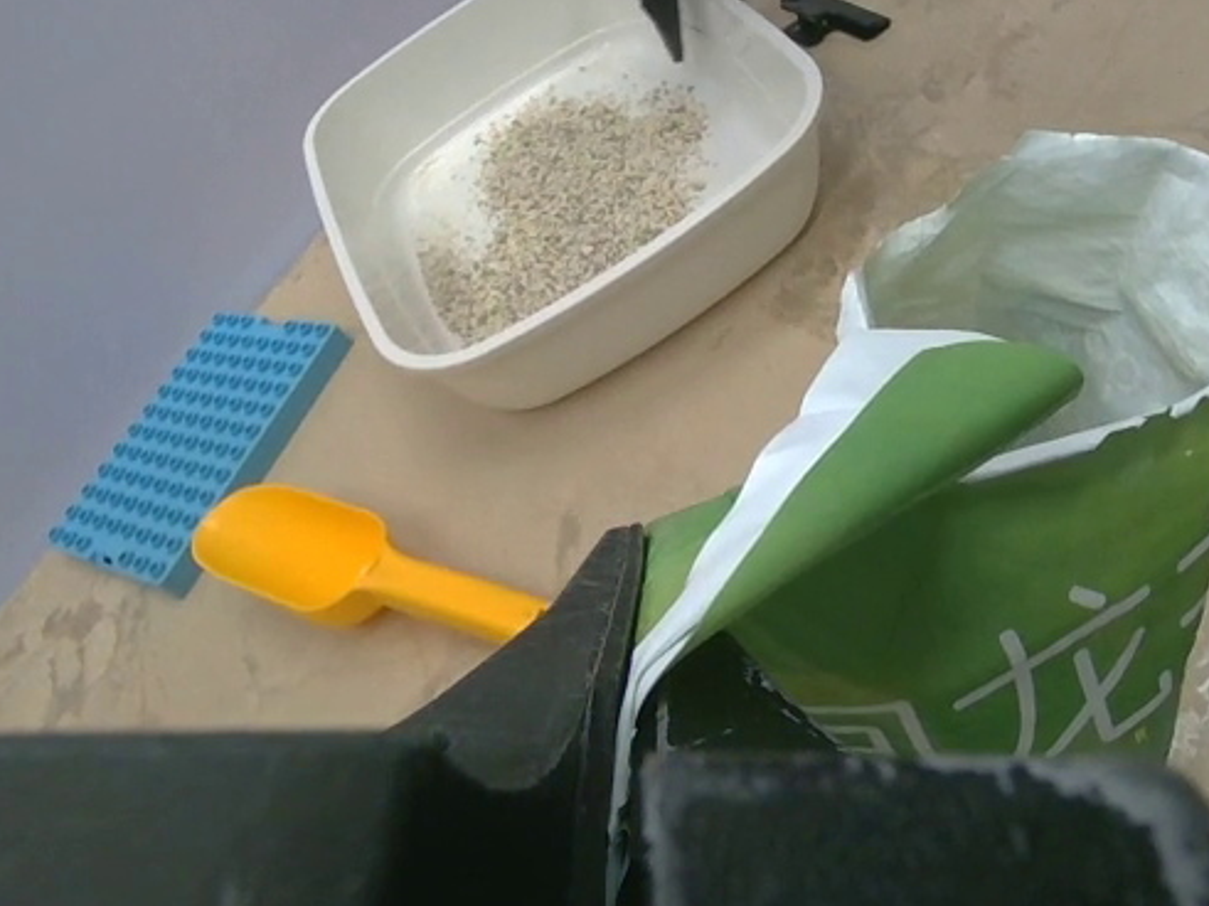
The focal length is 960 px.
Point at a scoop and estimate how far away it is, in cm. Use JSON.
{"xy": [309, 552], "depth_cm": 46.6}
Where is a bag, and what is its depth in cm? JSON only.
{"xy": [961, 560], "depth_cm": 14.8}
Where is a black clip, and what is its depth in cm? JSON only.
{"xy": [823, 13], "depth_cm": 64.9}
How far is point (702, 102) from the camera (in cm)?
64.7
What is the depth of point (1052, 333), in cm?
20.8
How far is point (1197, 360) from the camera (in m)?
0.182
